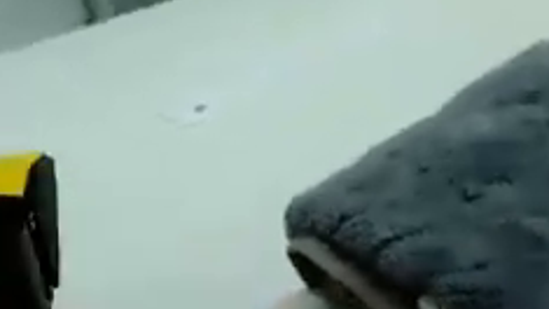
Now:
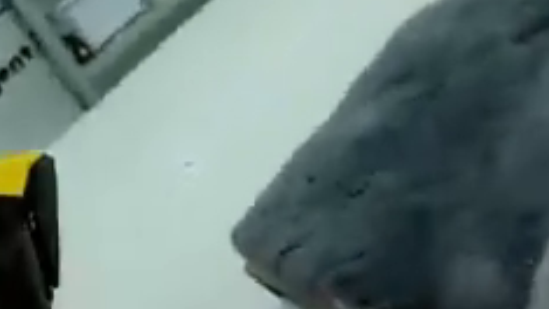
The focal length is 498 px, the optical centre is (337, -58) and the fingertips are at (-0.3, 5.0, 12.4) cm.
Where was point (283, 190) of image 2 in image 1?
[383, 172]
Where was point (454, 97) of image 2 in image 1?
out of view
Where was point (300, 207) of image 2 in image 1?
[406, 195]
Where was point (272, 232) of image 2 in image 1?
[369, 214]
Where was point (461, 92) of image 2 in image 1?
out of view
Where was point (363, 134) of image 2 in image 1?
[481, 140]
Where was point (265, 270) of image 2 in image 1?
[332, 252]
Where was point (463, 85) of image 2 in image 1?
out of view
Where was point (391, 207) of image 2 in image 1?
[511, 224]
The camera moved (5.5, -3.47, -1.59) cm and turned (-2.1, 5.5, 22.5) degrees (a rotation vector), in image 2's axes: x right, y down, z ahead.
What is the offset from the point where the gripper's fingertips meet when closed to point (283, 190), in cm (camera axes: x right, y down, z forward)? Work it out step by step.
Same point in image 1: (383, 172)
Lens distortion: too large to triangulate
Depth ≈ 18.6 cm
Right of the camera ≈ -2.2 cm
Down from the camera ≈ 10.2 cm
From the fingertips = (right, down, depth) − fingertips = (-2.2, 10.2, 18.6) − (-0.3, 5.0, 12.4) = (-1.9, 5.2, 6.2) cm
If I closed now, would that point be between the fingertips? no
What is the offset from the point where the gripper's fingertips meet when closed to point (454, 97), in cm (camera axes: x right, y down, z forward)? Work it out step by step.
Same point in image 1: out of view, so can't triangulate
Depth ≈ 19.5 cm
Right of the camera ≈ 4.8 cm
Down from the camera ≈ 6.4 cm
From the fingertips = (right, down, depth) − fingertips = (4.8, 6.4, 19.5) − (-0.3, 5.0, 12.4) = (5.1, 1.4, 7.1) cm
If I closed now, would that point be between the fingertips? no
